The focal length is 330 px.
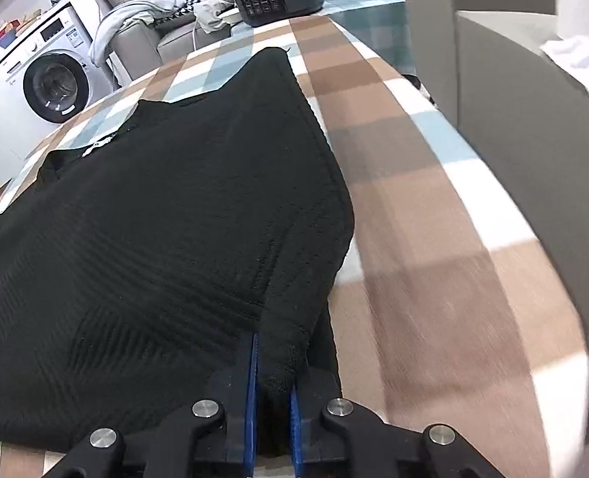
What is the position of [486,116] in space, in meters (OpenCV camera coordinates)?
(0.208, -0.135, 0.295)

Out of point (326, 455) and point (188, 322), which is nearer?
point (326, 455)

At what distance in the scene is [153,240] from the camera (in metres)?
0.200

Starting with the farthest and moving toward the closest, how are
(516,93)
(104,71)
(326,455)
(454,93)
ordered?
1. (104,71)
2. (454,93)
3. (516,93)
4. (326,455)

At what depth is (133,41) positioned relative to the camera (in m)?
1.383

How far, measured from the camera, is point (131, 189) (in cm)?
24.8

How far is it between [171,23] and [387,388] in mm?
2040

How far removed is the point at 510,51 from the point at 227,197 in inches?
10.56

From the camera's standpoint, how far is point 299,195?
0.594 feet

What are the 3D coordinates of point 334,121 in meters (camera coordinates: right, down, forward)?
(0.034, -0.098, 0.262)

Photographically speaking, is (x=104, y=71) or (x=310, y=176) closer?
(x=310, y=176)

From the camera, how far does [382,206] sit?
19.1cm

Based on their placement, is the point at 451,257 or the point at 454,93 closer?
the point at 451,257

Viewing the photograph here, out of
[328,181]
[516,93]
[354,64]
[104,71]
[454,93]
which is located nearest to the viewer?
[328,181]

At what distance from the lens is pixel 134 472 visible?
5.6cm

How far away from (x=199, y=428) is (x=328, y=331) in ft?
0.274

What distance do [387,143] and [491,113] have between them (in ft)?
0.537

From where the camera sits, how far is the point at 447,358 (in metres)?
0.127

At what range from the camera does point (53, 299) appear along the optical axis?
0.199 meters

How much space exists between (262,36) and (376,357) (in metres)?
0.563

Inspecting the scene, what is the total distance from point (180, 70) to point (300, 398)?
0.580 meters

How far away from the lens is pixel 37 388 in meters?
0.152

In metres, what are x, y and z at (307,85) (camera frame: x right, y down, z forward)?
(0.016, -0.160, 0.319)
